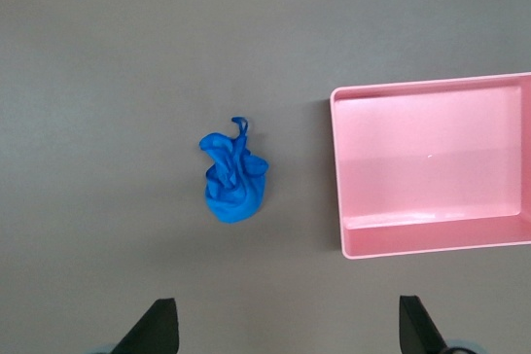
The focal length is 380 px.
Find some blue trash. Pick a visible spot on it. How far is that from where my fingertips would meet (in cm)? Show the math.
Where the fingertips would meet: at (288, 303), depth ~ 16.4 cm
Blue trash: at (234, 180), depth ~ 56.8 cm
Ahead = object depth - fingertip depth = 56.8 - 16.4 = 40.4 cm
Right of the fingertips ~ -10.8 cm
Down from the fingertips ~ -3.9 cm
Distance = sqrt(ahead**2 + right**2 + down**2) = sqrt(40.4**2 + (-10.8)**2 + (-3.9)**2) = 42.0 cm
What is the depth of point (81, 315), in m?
0.655
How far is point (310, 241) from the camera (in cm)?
63.3
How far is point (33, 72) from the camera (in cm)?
58.9
